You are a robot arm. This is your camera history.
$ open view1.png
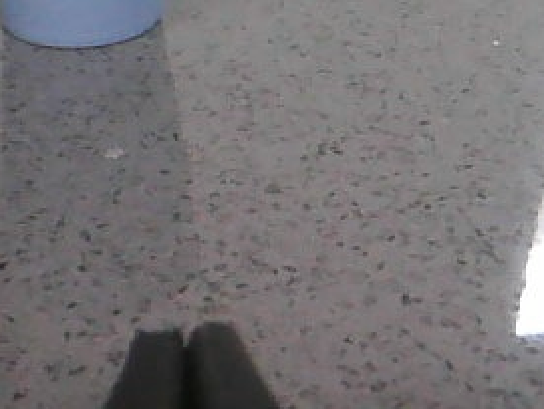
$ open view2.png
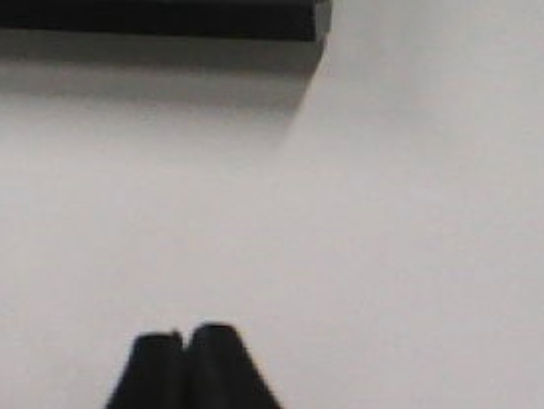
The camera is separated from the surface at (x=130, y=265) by 59.0 cm.
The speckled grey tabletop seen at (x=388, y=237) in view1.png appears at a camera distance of 23.6 cm.
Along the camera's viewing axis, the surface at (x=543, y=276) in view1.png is 22.7 cm out.
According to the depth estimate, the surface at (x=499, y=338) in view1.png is 21.0 cm from the camera.
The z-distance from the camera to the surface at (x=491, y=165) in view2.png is 53.4 cm.
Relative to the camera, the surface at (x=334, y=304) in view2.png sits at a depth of 57.1 cm.
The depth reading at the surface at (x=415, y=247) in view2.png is 55.4 cm.
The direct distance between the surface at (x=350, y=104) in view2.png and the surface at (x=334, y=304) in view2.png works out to 11.7 cm.
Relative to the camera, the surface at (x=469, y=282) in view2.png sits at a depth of 55.3 cm.
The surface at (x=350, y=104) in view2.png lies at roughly 54.2 cm from the camera.
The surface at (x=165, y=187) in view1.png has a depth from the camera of 25.0 cm.
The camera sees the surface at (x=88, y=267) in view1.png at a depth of 22.2 cm.
